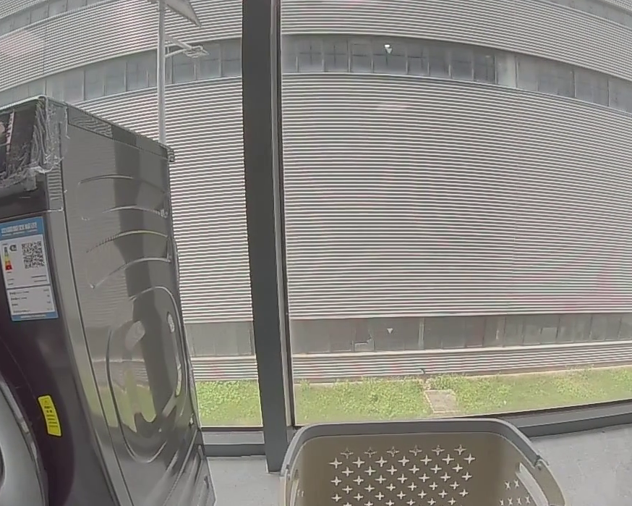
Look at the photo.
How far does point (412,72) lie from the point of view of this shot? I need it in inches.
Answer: Point (412,72) sits about 38.2 inches away.
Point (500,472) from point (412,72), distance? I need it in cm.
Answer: I'd say 96.4 centimetres.
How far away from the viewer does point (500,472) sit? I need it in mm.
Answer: The camera is 519 millimetres from point (500,472).
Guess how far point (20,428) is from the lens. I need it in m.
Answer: Depth: 0.321 metres.
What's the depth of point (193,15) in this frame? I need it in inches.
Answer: Looks like 36.7 inches.
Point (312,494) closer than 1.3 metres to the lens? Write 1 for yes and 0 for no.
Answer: 1
